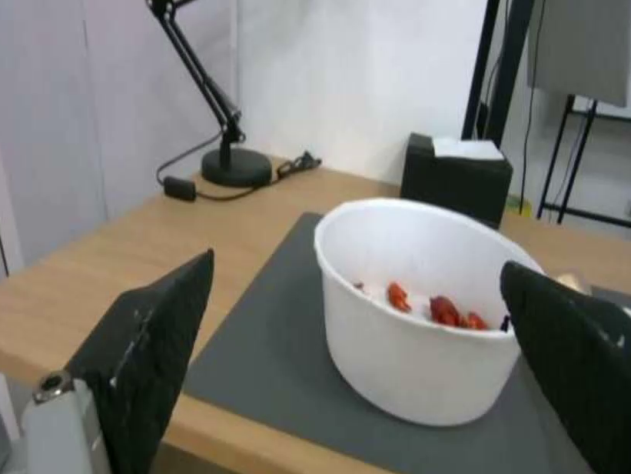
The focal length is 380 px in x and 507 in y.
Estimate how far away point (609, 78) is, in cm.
150.4
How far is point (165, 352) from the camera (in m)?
0.097
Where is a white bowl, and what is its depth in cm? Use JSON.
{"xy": [428, 373], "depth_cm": 31.3}
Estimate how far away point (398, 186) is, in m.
0.848
